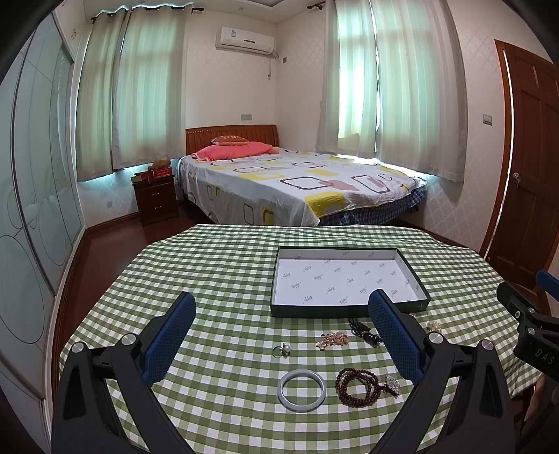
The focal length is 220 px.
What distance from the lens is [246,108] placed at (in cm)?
259.9

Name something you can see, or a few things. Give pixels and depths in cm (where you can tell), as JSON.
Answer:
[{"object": "green tray", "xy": [346, 309], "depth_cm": 36.1}, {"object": "jade bangle", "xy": [302, 387]}]

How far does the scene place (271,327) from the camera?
0.361 metres

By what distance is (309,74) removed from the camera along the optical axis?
215.2 centimetres

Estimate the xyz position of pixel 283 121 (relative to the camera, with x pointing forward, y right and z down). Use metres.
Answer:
(2.807, 0.015, -1.623)

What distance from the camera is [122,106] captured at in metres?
1.494

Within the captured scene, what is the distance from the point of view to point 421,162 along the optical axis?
1.467m

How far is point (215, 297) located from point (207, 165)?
1.570 meters

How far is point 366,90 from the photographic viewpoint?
5.296ft

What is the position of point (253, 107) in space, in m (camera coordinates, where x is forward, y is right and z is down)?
(2.655, -0.403, -1.806)

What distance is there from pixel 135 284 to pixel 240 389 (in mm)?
374

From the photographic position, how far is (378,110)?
167.2 centimetres

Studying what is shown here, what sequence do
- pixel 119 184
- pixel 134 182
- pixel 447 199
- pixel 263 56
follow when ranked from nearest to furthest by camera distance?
1. pixel 447 199
2. pixel 134 182
3. pixel 119 184
4. pixel 263 56

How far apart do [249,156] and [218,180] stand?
3.243 feet

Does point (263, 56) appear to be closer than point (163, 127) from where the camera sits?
No

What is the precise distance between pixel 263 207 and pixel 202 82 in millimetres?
2262

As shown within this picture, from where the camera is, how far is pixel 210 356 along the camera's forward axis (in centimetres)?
29.5

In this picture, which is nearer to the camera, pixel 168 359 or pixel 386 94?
pixel 168 359
